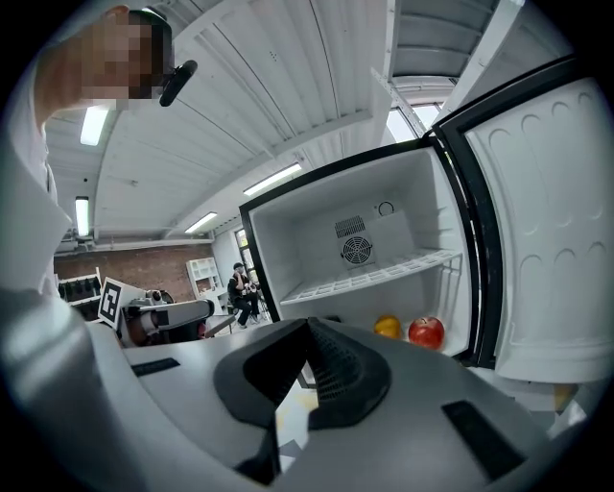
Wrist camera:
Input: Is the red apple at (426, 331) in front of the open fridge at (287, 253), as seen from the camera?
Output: Yes.
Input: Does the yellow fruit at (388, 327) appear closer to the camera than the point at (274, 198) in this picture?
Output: No.
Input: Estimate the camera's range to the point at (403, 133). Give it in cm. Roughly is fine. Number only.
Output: 293
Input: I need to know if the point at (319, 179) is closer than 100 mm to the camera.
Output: No.
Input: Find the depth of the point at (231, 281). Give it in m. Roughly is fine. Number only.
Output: 2.69
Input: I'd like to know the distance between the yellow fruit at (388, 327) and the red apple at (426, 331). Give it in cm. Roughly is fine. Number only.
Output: 10
